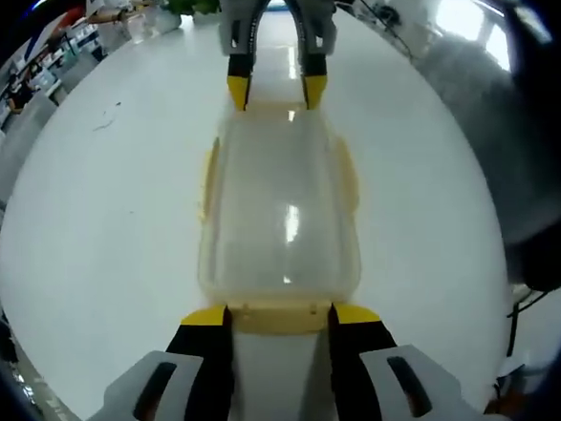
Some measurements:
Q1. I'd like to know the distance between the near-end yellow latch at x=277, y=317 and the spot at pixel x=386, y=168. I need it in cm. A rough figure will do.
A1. roughly 16 cm

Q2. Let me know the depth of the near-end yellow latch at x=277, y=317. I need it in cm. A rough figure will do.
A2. roughly 11 cm

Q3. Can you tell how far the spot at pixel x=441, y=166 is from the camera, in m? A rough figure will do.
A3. roughly 0.18 m

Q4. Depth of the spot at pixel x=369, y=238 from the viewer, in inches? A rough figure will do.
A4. roughly 6 in

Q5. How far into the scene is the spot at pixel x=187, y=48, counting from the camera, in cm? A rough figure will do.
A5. roughly 31 cm

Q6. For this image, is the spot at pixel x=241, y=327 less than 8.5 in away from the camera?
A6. yes

